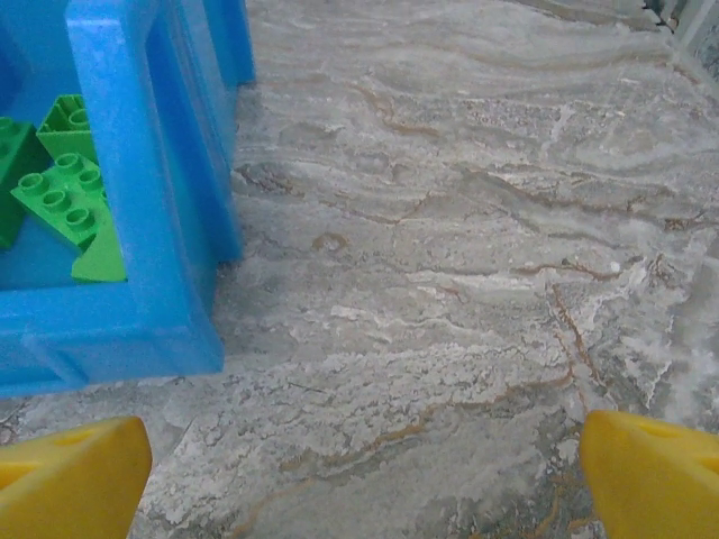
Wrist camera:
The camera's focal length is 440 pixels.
how far away is the point at <221, 62> from the camera in this shot Answer: About 230 millimeters from the camera.
Is the point at <576, 386> nearer to the point the photo was taken from than the point at <156, 293>? Answer: no
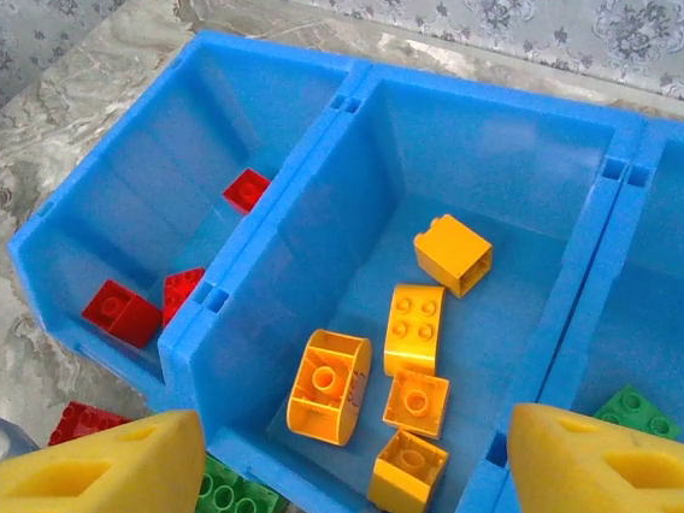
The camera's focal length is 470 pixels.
how far away is the point at <428, 163> from the camera in this shot Answer: About 323 millimeters from the camera.
Is the point at <514, 418> nearer to the point the photo was taken from than the point at <92, 332>? Answer: yes
